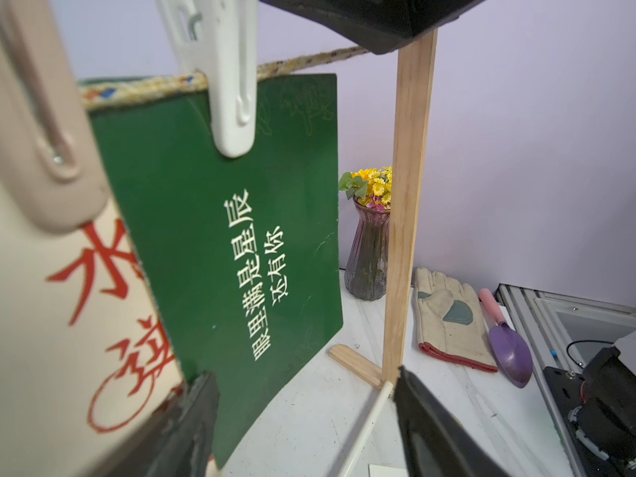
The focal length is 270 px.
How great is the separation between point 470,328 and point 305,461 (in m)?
0.383

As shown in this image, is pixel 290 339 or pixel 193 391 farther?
pixel 290 339

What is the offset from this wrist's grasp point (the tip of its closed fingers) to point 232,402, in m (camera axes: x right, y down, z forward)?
(-0.036, 0.020, 0.024)

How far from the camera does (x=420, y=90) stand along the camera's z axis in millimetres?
223

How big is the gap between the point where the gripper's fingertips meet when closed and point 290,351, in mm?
62

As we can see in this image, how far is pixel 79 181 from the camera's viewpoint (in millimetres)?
51

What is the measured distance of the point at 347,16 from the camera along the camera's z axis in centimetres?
11.3

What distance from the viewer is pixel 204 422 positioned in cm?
7.8

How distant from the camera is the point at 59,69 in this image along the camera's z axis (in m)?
0.044

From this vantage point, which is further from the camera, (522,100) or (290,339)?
(522,100)

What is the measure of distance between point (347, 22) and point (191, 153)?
9.0 centimetres

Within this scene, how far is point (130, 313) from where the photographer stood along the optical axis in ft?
0.224

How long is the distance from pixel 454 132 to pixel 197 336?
587mm

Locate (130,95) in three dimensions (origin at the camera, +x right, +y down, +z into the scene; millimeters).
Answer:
(-42, -30, 59)

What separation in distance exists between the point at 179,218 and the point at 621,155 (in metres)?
0.720

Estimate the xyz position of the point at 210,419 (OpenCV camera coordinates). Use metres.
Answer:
(-0.033, 0.052, 0.083)

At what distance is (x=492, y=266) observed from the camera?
651 millimetres

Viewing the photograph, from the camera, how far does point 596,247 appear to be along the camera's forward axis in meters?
0.571

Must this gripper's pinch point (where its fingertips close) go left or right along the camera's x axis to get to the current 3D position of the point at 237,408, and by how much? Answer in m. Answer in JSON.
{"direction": "left", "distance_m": 0.035}

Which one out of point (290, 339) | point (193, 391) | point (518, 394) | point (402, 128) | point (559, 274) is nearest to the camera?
point (193, 391)

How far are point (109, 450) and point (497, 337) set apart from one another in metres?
0.597

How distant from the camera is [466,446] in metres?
0.066

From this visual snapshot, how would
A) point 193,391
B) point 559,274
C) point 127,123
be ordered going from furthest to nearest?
1. point 559,274
2. point 193,391
3. point 127,123

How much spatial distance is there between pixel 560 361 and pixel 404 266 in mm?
429

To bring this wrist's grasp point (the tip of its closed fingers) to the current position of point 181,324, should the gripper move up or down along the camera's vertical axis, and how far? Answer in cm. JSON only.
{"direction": "up", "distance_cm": 2.3}

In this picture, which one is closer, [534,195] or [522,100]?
[522,100]

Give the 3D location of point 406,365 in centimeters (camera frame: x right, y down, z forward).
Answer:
(15.7, 21.2, 48.5)
